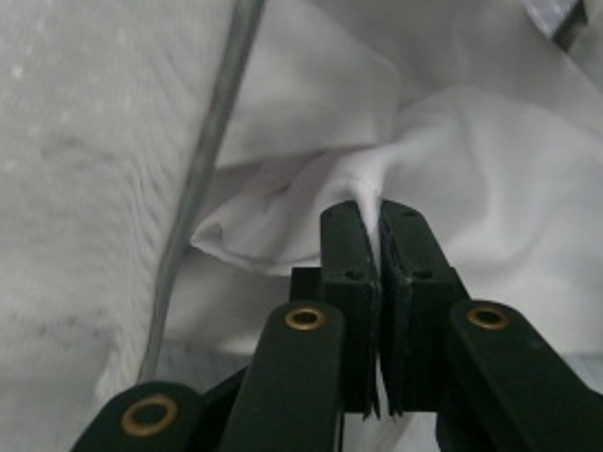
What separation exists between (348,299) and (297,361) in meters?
0.02

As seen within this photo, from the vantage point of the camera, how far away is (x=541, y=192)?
129 mm

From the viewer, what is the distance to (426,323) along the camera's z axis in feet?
0.23

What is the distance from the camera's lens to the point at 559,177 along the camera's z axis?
5.16 inches

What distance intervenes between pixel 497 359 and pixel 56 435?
4.78 inches

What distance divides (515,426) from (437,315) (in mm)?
24

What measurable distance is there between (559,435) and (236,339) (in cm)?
10.3

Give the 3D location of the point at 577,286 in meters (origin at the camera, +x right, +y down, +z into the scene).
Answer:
(0.073, 0.016, 0.126)

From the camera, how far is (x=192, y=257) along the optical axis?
5.96 inches

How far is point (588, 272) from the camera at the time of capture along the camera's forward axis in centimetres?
12.6

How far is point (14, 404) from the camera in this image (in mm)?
133

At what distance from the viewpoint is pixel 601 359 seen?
120 mm

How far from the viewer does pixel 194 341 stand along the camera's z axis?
14.2 cm

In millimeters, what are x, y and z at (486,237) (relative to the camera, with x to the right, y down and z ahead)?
(47, 3, 122)

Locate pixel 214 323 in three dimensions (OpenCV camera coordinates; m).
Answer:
(-0.025, 0.028, 0.142)

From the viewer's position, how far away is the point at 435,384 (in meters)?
0.07
